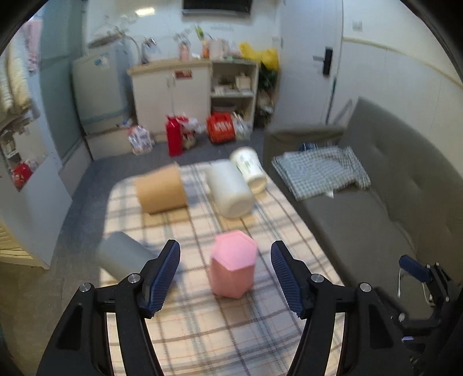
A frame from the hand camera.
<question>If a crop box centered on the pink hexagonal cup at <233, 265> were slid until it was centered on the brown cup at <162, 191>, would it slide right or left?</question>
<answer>left</answer>
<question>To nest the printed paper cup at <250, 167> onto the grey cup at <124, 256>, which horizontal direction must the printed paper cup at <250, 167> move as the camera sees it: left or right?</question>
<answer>left</answer>
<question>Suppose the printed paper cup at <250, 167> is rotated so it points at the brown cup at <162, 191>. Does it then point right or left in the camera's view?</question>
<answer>left</answer>
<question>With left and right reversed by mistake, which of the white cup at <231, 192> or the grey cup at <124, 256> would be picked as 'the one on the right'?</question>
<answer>the grey cup</answer>
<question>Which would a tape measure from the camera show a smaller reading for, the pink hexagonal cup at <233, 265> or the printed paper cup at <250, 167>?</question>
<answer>the pink hexagonal cup</answer>
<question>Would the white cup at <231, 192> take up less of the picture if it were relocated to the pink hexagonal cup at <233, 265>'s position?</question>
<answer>no</answer>
